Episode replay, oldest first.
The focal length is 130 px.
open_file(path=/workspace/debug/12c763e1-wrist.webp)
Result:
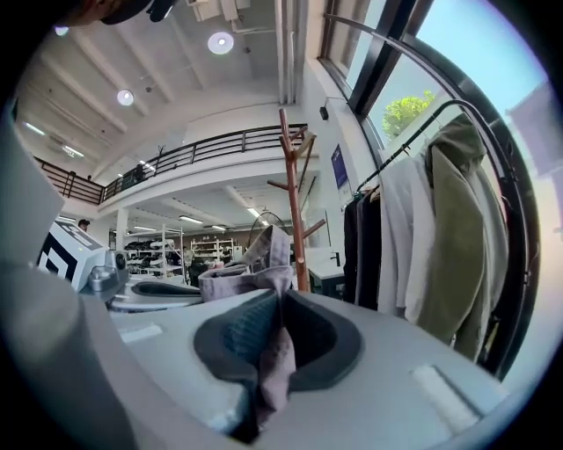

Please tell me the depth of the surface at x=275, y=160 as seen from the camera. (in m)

From the viewpoint of this photo, the surface at x=275, y=160 is 2.23 metres away.

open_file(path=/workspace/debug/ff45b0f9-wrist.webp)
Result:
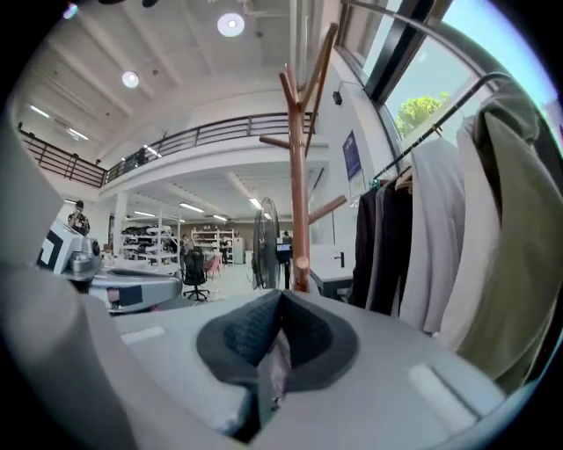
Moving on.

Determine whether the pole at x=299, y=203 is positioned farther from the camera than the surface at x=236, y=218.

no

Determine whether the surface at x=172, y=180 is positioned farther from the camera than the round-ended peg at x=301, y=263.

yes

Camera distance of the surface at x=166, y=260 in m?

Relative to the camera, the surface at x=166, y=260 sits at a depth of 2.82 metres.

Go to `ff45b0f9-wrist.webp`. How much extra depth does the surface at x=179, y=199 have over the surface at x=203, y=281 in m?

Subtracting the depth of the surface at x=203, y=281 from that of the surface at x=179, y=199 gives 1.01 metres.

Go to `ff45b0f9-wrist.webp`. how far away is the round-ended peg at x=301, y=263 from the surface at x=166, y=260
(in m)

The real-world distance between the surface at x=166, y=260 and the round-ended peg at x=301, y=263 is approximately 4.18 metres.

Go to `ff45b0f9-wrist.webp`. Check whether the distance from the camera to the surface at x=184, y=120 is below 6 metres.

yes

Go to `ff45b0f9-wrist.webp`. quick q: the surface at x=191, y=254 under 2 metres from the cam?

no

